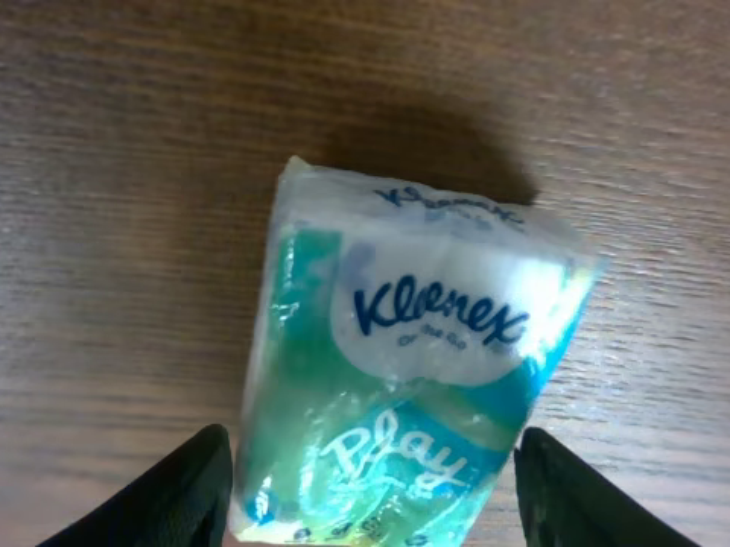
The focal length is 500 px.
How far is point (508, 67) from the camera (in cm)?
8.7
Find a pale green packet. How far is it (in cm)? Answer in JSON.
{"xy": [428, 281], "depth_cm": 7.2}
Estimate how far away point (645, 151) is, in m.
0.096
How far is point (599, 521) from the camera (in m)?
0.062
